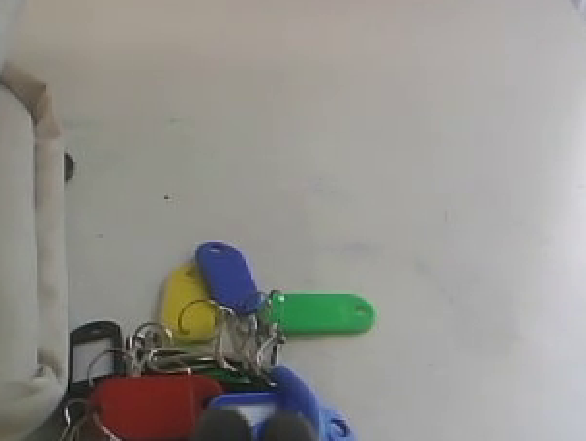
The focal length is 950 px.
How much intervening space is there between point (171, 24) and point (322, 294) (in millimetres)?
276

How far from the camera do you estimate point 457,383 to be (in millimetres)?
358

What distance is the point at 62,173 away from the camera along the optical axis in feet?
1.42

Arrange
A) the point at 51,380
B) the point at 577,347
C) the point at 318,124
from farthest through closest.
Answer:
the point at 318,124, the point at 577,347, the point at 51,380

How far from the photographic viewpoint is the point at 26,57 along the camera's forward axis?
54.3cm

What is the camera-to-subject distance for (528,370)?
0.37 m

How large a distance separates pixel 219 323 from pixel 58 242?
3.00 inches

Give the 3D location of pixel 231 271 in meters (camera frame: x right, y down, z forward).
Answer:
(-0.025, 0.021, 0.389)

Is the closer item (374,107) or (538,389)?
(538,389)

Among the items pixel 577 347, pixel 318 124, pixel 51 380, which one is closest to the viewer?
pixel 51 380

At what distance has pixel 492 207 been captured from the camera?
18.01 inches

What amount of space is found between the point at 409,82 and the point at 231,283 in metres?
0.23

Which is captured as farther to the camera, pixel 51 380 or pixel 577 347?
pixel 577 347

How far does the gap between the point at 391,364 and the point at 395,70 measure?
0.25m

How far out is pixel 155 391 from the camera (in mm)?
319

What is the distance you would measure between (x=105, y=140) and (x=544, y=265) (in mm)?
220

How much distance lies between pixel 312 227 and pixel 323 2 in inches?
10.24

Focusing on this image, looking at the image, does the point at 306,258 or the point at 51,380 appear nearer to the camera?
the point at 51,380

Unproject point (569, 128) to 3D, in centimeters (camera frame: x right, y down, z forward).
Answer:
(15.0, -5.0, 52.8)

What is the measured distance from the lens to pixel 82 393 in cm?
32.2

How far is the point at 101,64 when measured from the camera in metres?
0.55

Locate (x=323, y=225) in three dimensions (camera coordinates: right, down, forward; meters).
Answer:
(0.014, 0.002, 0.435)

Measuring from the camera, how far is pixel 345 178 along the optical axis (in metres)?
0.47
